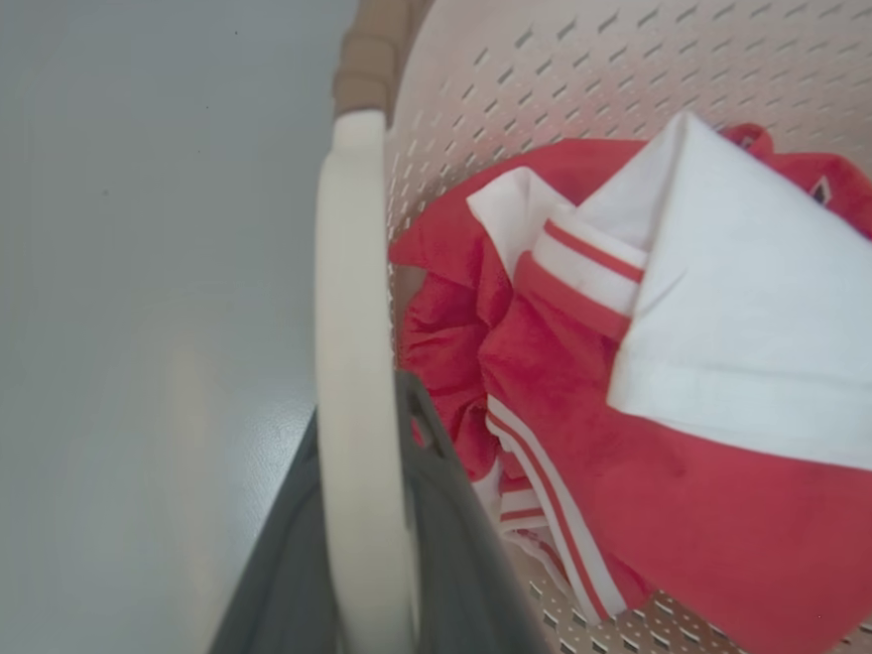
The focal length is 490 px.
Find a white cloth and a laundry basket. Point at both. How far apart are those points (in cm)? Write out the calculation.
White cloth: at (814, 353), depth ≈ 12.4 cm
Laundry basket: at (506, 61), depth ≈ 13.5 cm
Difference in the image plane ≈ 11.4 cm
Depth difference = 13.5 − 12.4 = 1.1 cm
Distance = √(difference in the image plane² + depth difference²) = √(11.4² + 1.1²) = 11.5 cm
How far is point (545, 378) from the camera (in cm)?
15.9
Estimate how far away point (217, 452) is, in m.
0.224
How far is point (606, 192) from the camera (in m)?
0.140
